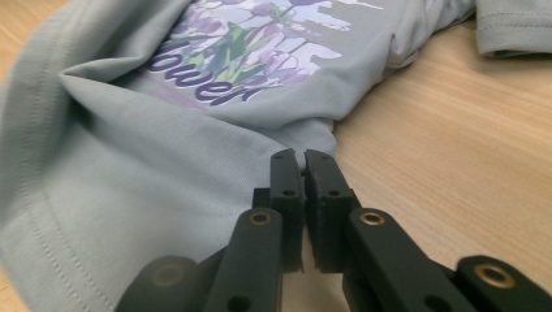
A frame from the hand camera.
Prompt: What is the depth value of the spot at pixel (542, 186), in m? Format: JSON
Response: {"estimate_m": 0.115}

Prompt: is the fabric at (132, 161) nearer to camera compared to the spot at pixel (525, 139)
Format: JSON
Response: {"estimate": true}

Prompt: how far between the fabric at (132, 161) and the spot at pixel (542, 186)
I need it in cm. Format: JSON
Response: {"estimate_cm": 16.2}

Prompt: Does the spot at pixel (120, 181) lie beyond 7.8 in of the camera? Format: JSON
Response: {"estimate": false}

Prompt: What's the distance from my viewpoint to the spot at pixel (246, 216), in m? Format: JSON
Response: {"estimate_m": 0.070}

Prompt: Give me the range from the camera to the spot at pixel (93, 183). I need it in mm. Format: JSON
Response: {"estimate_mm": 102}

